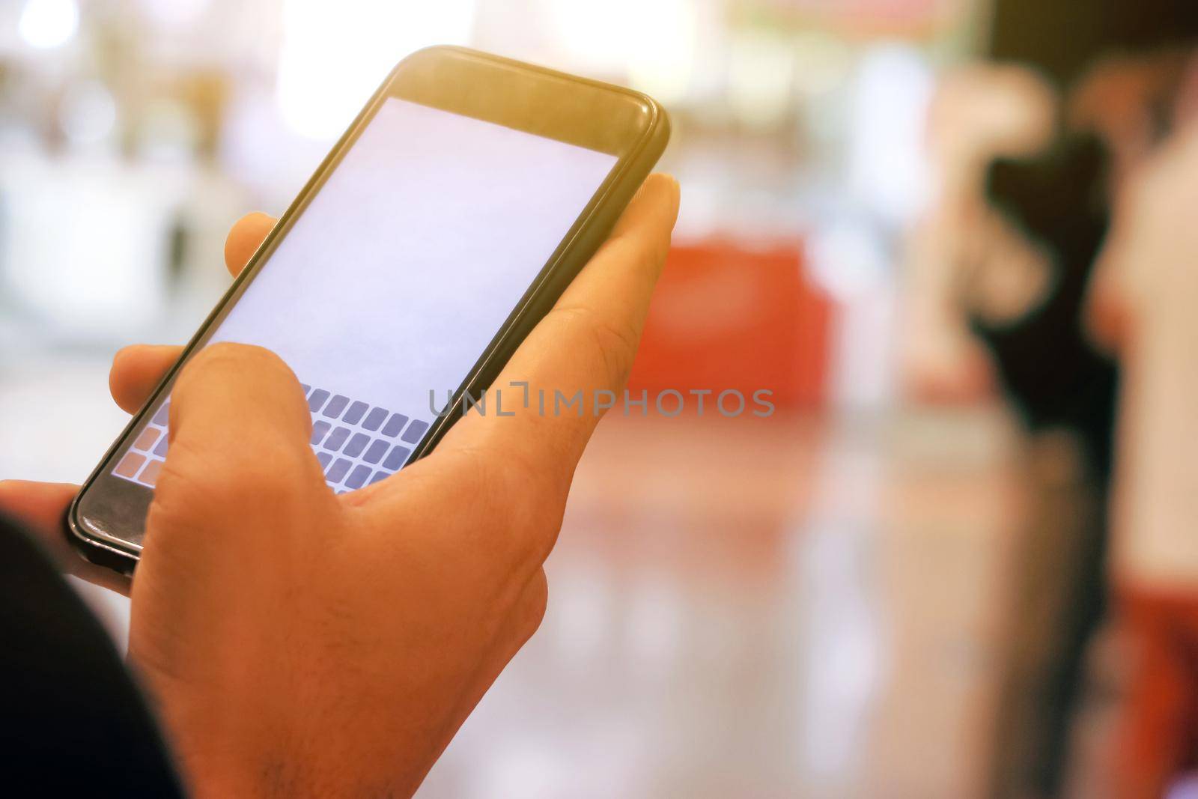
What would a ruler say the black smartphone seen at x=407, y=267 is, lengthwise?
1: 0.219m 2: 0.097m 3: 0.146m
3
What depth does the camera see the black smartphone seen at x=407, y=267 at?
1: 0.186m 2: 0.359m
2
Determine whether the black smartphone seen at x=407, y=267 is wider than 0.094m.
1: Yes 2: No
2
